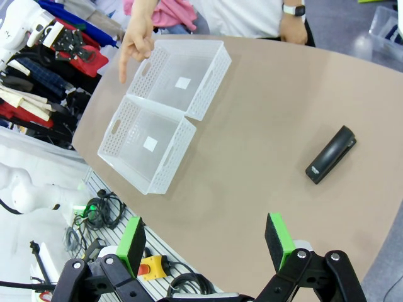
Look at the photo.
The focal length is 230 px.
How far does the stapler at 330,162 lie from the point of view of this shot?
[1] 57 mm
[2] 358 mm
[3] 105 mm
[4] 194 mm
[2] 358 mm

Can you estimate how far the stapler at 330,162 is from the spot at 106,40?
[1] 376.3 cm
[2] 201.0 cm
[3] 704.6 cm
[2] 201.0 cm

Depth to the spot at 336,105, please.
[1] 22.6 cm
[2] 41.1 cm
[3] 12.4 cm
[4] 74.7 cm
[2] 41.1 cm

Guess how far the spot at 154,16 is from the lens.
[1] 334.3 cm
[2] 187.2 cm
[2] 187.2 cm

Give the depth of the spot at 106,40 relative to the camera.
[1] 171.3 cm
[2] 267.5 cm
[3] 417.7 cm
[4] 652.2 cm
[1] 171.3 cm

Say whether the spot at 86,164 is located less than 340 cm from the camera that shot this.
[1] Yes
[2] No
[1] Yes

